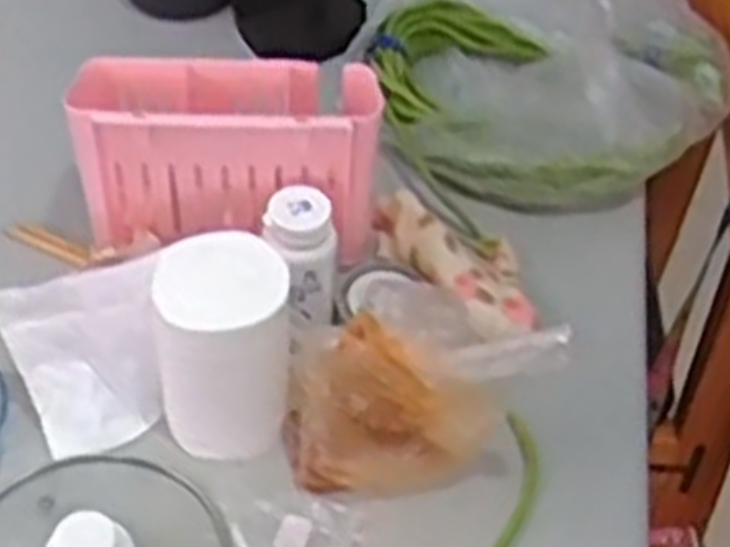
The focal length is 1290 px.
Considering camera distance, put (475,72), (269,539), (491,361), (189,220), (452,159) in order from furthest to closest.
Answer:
(475,72) → (452,159) → (189,220) → (269,539) → (491,361)

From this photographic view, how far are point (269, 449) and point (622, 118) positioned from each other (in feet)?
1.314

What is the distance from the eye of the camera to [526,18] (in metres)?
1.118

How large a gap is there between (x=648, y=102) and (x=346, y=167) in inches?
12.69

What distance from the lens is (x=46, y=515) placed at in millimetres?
800

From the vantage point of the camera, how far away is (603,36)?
3.562 ft

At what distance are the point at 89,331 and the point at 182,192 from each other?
0.134 m

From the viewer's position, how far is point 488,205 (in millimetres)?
1010

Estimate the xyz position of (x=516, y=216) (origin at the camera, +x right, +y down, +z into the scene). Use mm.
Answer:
(117, -43, 999)

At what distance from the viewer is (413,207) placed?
37.14 inches

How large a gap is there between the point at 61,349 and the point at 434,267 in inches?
10.56

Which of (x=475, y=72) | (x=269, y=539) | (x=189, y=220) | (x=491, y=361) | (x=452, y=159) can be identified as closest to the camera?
(x=491, y=361)

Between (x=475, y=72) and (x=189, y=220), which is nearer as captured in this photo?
(x=189, y=220)

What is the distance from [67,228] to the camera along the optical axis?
1.008 metres

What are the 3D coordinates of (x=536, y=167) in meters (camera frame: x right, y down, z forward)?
(0.132, -0.081, 1.001)

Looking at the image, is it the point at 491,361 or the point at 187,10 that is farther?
the point at 187,10

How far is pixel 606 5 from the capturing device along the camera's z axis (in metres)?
1.101

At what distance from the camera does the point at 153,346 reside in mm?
821

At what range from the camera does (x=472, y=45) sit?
1.136 metres

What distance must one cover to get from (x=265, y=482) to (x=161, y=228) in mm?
213

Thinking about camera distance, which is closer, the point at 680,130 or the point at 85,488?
the point at 85,488

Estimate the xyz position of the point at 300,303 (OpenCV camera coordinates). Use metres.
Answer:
(-0.044, 0.021, 0.867)

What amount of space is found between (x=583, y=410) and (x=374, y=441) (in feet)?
0.515
